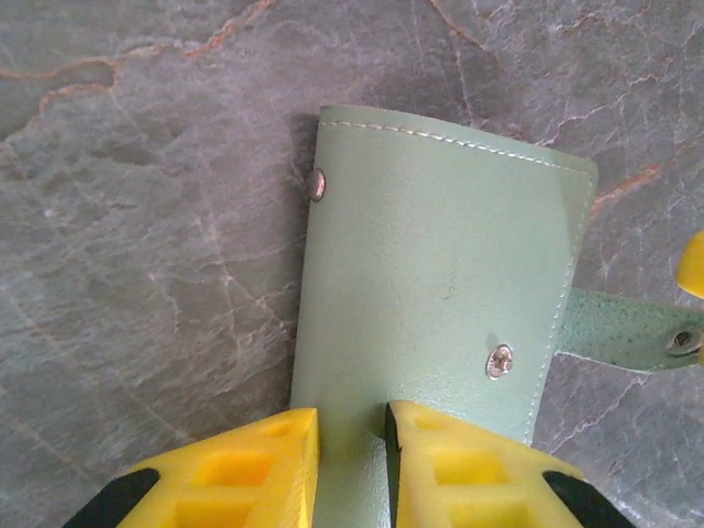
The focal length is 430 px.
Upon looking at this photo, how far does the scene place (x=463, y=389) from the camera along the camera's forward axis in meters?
0.104

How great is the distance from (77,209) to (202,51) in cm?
3.7

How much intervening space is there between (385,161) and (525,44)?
2.63 inches

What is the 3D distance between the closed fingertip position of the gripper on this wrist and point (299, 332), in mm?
23

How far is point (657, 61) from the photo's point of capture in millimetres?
143

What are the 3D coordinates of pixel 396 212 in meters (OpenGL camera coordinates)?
(0.010, 0.010, -0.084)

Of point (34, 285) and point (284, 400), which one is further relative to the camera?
point (284, 400)

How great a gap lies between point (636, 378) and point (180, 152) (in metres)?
0.190

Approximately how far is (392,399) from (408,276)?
0.027 meters

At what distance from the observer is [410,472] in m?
0.064

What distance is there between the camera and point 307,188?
9.6 cm

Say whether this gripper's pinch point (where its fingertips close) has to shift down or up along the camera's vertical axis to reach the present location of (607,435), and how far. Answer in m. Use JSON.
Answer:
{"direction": "down", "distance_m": 0.034}

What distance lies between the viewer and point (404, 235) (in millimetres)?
86

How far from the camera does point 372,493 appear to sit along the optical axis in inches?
3.83

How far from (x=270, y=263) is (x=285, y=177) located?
0.019m

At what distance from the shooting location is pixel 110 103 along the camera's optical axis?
0.251ft

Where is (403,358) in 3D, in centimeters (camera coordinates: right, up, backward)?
(1.2, -2.0, -9.2)

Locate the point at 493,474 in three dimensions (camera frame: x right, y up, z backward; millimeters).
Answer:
(24, -34, -69)

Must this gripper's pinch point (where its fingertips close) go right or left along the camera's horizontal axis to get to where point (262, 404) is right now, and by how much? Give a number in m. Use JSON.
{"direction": "left", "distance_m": 0.021}

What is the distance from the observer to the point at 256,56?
0.086 m

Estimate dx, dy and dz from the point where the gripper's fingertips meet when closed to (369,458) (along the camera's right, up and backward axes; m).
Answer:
(0.004, -0.008, -0.002)

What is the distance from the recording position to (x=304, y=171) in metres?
0.095

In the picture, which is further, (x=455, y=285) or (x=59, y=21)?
(x=455, y=285)

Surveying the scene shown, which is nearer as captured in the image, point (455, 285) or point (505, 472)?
point (505, 472)

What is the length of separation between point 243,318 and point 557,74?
0.363 ft
